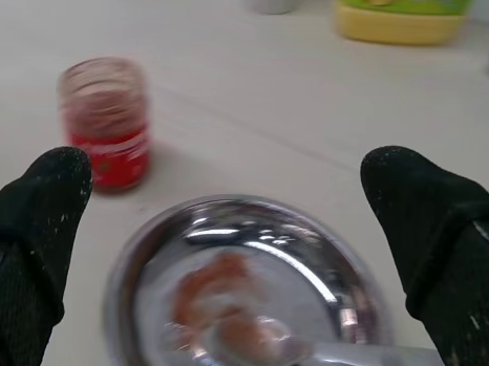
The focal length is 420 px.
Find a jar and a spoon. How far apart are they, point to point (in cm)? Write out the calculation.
Jar: at (96, 122), depth ≈ 26.1 cm
Spoon: at (258, 345), depth ≈ 21.4 cm
Gap across the image ≈ 15.1 cm
Depth gap = 26.1 - 21.4 = 4.7 cm
Distance = sqrt(gap across the image^2 + depth gap^2) = sqrt(15.1^2 + 4.7^2) = 15.8 cm
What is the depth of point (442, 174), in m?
0.079
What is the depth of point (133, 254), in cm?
24.3
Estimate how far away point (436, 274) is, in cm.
7.3
